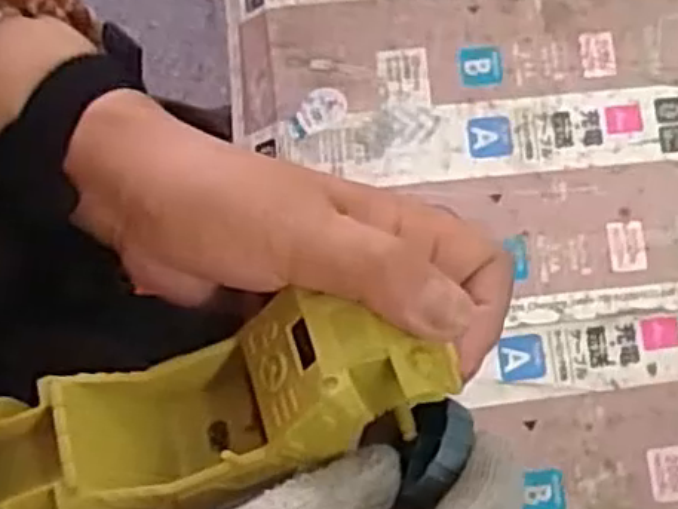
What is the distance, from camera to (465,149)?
42.6cm

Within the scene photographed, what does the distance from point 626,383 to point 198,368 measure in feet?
0.600

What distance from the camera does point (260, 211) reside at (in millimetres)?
294

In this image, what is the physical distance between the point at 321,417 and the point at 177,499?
0.189 ft

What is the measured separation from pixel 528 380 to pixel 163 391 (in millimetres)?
155

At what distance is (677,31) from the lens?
0.432 m

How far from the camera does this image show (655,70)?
16.81 inches

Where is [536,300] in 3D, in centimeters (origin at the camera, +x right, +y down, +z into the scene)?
(8.7, 2.0, 39.9)

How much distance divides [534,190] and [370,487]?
0.180m

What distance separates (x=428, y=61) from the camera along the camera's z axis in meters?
0.443

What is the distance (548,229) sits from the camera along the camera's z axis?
16.09 inches

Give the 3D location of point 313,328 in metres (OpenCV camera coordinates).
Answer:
(-0.007, 0.024, 0.291)

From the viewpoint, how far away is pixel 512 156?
16.63 inches

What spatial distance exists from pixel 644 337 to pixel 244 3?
9.91 inches

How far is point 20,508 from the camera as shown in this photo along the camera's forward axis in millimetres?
296

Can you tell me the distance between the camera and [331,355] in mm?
285

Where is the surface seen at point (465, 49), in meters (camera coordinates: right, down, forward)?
(0.060, -0.095, 0.441)
